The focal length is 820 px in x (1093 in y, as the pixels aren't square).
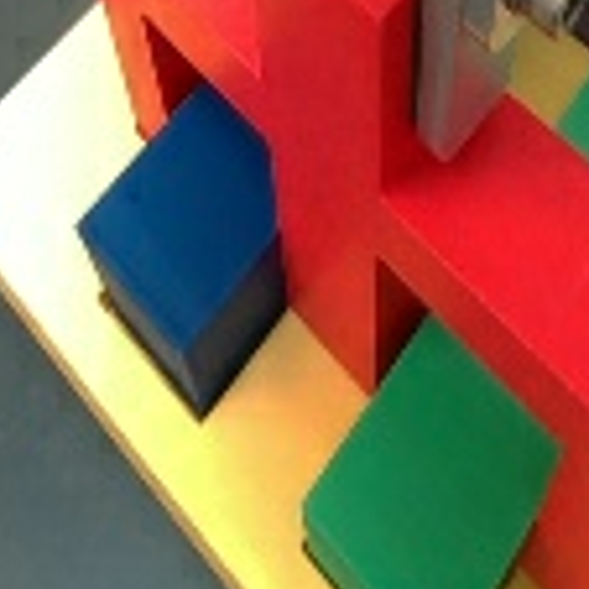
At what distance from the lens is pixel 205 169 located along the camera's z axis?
0.623ft

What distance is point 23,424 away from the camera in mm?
264

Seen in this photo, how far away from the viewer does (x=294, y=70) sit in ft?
0.472

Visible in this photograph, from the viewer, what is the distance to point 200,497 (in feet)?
0.645

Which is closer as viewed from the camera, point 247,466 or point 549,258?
point 549,258

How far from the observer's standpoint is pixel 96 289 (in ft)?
0.712

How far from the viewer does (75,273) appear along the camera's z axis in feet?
0.718

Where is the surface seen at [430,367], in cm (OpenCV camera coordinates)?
(2.8, 1.1, 16.9)

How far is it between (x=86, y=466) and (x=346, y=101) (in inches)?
6.17

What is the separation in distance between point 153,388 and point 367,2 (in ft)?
0.366

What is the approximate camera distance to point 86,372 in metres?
0.209

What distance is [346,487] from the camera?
0.532 feet

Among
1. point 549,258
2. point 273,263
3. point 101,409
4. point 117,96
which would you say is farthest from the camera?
point 117,96

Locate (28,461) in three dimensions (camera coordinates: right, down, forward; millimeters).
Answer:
(-82, 38, 260)

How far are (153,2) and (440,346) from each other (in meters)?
0.086

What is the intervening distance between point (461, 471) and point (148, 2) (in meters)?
0.103

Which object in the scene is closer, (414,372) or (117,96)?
(414,372)

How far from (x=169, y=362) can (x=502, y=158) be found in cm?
8.7

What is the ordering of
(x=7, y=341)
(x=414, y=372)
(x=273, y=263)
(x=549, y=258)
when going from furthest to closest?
(x=7, y=341), (x=273, y=263), (x=414, y=372), (x=549, y=258)

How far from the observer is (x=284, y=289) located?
7.96 inches

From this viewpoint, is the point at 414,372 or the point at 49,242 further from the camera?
the point at 49,242

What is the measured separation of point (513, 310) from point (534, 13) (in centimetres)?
3.8

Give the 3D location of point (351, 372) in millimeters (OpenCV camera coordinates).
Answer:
(14, 14, 200)
